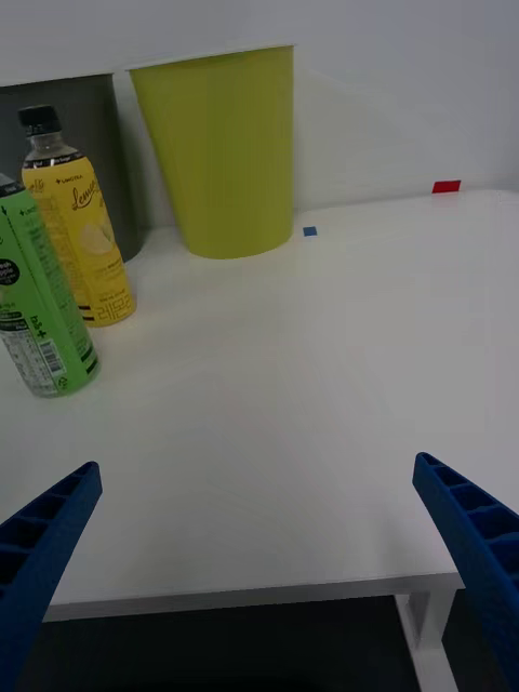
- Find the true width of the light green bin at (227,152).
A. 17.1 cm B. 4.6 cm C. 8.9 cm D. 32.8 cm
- A.
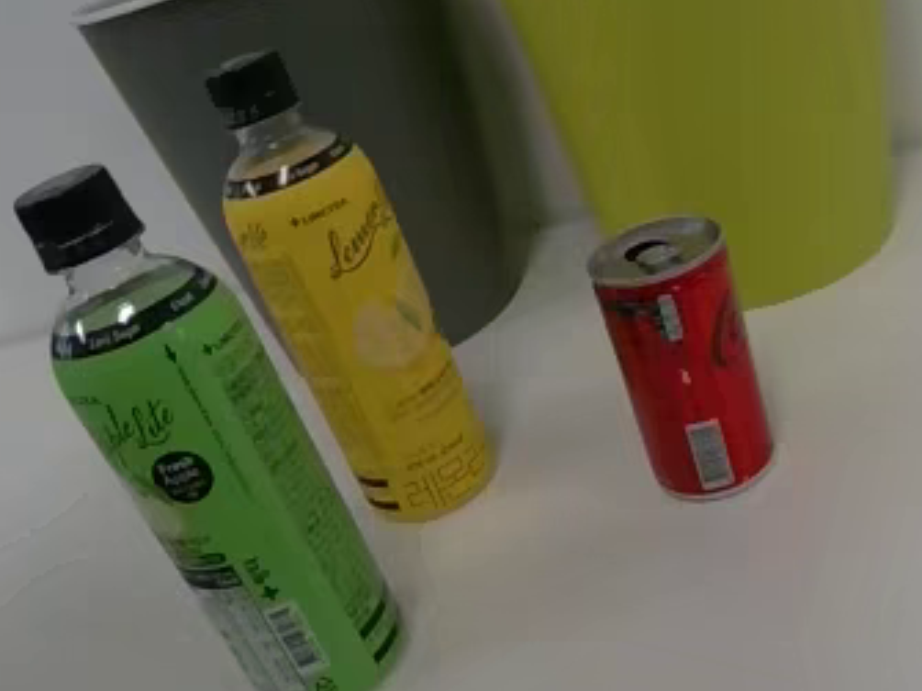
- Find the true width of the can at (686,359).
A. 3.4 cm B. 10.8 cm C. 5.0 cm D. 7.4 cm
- C.
